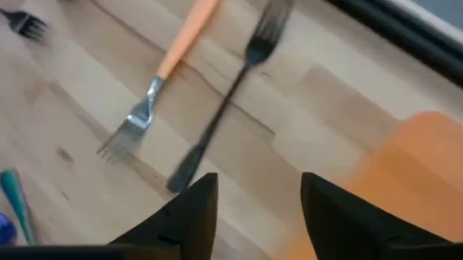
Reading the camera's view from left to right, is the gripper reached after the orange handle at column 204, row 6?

yes

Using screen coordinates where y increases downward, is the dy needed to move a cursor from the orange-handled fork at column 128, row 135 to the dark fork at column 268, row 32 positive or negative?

negative

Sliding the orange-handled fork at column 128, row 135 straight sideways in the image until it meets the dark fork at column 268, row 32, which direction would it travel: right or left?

right

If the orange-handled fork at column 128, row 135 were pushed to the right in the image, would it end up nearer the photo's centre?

yes

